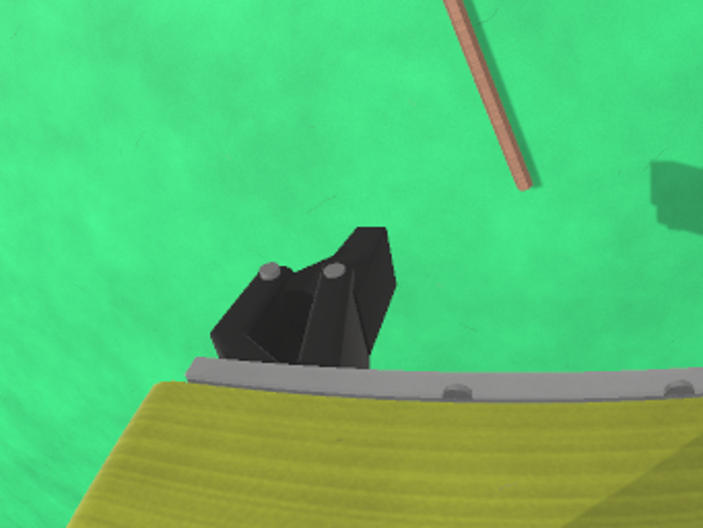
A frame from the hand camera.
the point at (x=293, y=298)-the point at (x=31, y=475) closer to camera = point at (x=293, y=298)
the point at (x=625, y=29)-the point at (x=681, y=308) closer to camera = point at (x=625, y=29)
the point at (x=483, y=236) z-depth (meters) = 0.25
